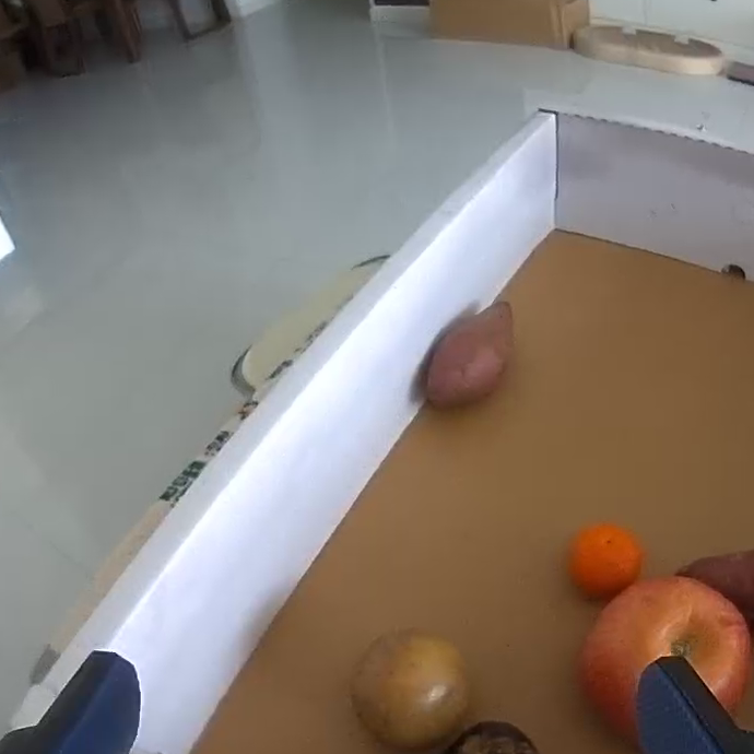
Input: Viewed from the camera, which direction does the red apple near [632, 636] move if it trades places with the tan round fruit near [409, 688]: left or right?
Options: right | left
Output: left
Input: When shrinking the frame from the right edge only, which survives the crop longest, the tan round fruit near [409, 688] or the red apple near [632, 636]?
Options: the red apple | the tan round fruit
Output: the tan round fruit
